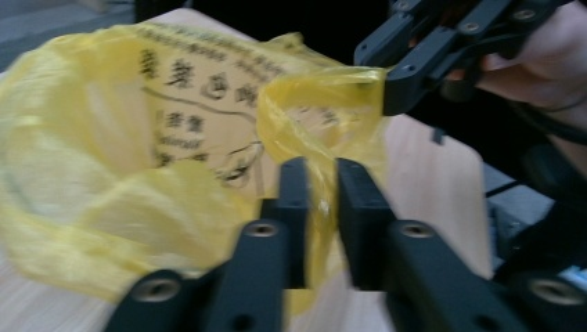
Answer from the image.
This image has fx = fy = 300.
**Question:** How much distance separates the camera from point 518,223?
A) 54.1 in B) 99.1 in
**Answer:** A

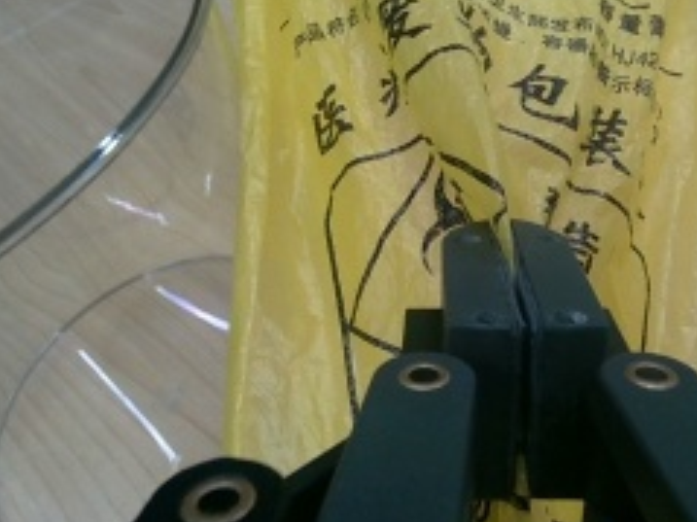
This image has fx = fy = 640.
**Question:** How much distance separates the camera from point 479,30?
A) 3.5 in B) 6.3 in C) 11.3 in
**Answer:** B

